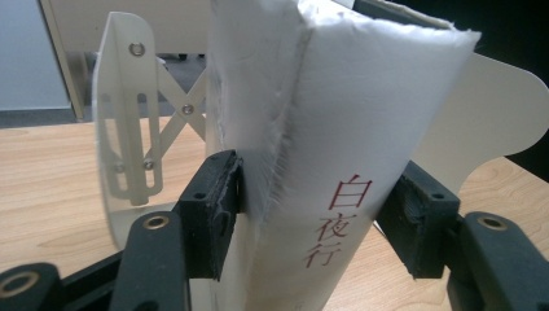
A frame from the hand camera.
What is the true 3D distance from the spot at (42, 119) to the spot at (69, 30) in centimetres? ~43.3 centimeters
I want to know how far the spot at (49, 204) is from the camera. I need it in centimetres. ~25.4 centimeters
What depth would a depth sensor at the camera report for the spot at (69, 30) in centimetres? ~115.7 centimeters
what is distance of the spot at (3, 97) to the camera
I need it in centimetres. ~120.4 centimeters
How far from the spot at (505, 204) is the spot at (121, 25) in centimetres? ~48.7 centimeters
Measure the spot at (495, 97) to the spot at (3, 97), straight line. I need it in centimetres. ~167.9 centimeters
